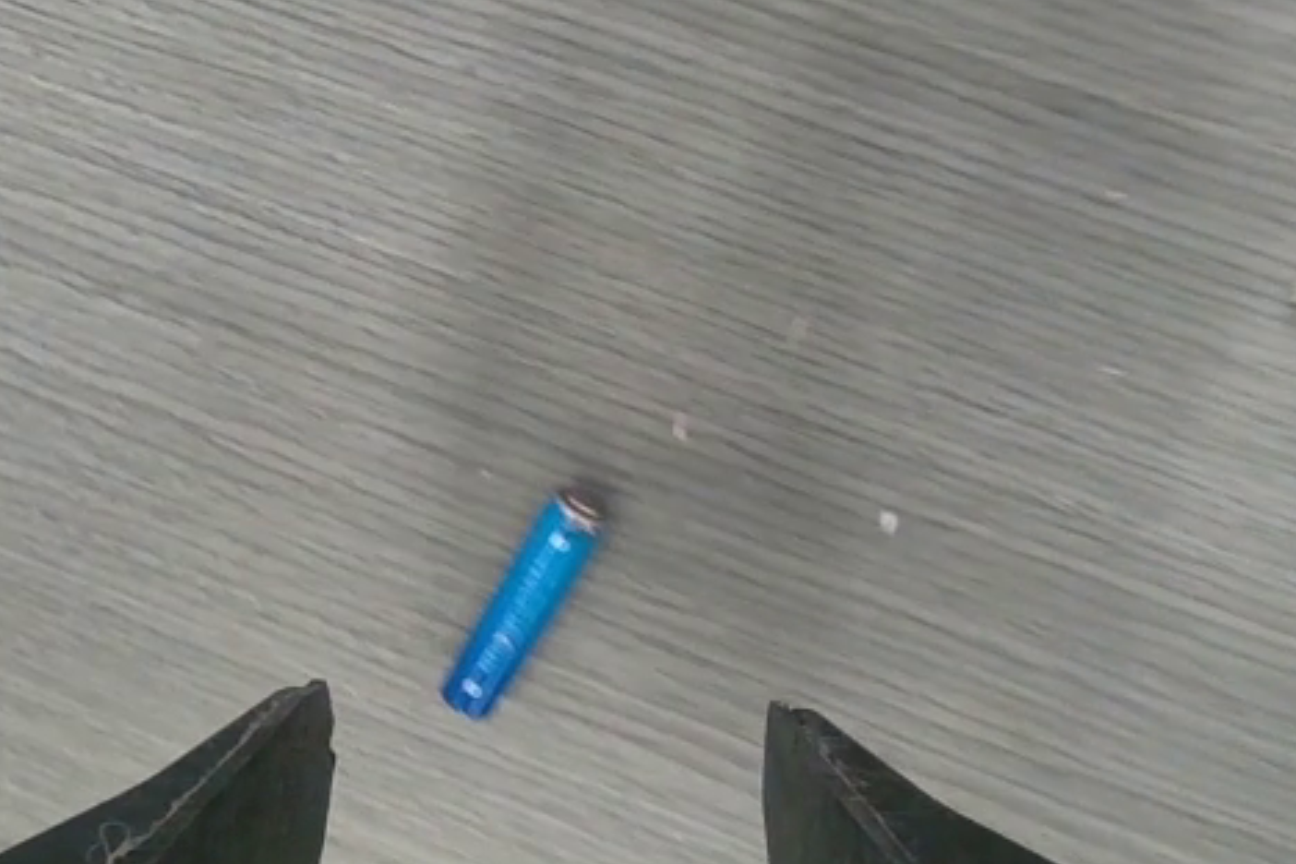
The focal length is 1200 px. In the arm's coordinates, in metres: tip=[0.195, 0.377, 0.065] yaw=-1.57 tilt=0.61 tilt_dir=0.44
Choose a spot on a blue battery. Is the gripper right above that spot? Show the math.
Blue battery: pixel (522, 602)
Going straight down, the gripper lands at: (638, 599)
Gap right in the image ≈ -0.018 m
Gap up in the image ≈ 0.000 m
Image right, in the arm's axes = (cos(yaw), sin(yaw)) = (cos(-1.57), sin(-1.57)) = (0.001, -1.000)
Image up, in the arm's axes = (-sin(yaw), cos(yaw)) = (1.000, 0.001)
Move = gap right × image right + gap up × image up = -0.018 × (0.001, -1.000) + 0.000 × (1.000, 0.001) = (0.000, 0.018) m
Target = tip + move = (0.195, 0.377) + (0.000, 0.018) = (0.195, 0.395) m
Length of the move = √(0.000² + 0.018²) = 0.018 m
Lined up (within 0.02 m)? 0.018 < 0.02, so yes
